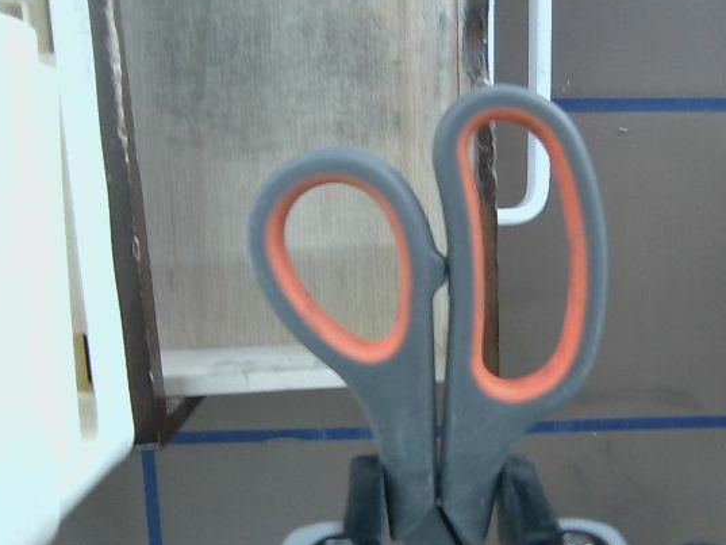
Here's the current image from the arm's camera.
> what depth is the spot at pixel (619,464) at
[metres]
Close to 0.488 m.
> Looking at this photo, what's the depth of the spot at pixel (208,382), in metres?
The depth is 0.298 m.
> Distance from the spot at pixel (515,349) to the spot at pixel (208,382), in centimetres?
Approximately 26.0 cm.
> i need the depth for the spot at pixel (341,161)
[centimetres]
Maybe 14.0 cm.
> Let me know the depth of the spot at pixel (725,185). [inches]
The depth is 18.0 in.
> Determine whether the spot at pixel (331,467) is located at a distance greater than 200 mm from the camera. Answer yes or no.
yes
